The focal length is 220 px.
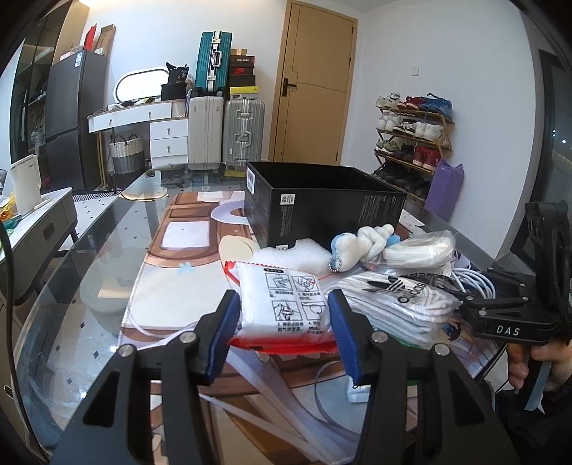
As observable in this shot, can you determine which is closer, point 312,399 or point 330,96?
point 312,399

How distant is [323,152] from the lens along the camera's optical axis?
8.448ft

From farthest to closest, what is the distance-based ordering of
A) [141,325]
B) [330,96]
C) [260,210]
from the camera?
1. [330,96]
2. [260,210]
3. [141,325]

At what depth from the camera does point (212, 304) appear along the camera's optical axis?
160 mm

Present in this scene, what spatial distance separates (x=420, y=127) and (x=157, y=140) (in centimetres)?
209.0

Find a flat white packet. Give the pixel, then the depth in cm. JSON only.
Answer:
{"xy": [282, 307], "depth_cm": 10.7}

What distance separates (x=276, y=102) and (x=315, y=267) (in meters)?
2.413

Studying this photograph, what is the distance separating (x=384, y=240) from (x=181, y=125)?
1894 millimetres

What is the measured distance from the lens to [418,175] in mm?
1508

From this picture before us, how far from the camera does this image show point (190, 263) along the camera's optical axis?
200 millimetres

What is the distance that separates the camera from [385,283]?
0.150 meters

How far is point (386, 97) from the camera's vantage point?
143.7 cm

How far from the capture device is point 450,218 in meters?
1.343

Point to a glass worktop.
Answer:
[89,250]

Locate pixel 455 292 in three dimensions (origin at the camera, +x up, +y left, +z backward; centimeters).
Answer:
(-4.7, -14.8, -14.4)

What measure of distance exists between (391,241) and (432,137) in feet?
4.808

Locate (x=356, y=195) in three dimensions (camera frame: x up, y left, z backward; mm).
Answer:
(44, -74, -216)

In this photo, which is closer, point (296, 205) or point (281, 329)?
point (281, 329)

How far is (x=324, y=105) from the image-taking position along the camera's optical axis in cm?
224.1
